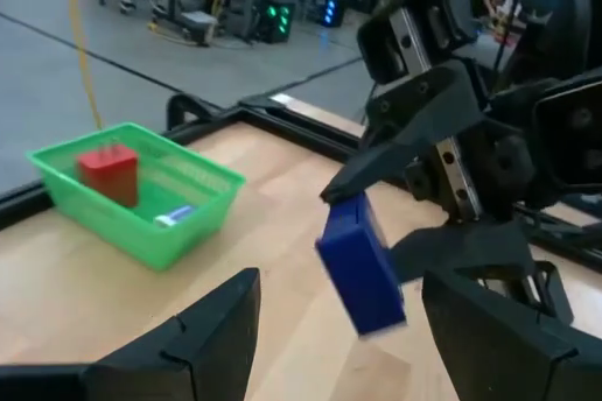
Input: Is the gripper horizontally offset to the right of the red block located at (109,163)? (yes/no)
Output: yes
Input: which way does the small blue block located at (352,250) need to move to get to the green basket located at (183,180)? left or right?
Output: left
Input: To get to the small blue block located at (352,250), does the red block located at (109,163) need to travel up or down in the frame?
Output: down
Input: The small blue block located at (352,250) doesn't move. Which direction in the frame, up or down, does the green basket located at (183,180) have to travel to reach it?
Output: down
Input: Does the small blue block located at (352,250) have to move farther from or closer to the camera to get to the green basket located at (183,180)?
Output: farther
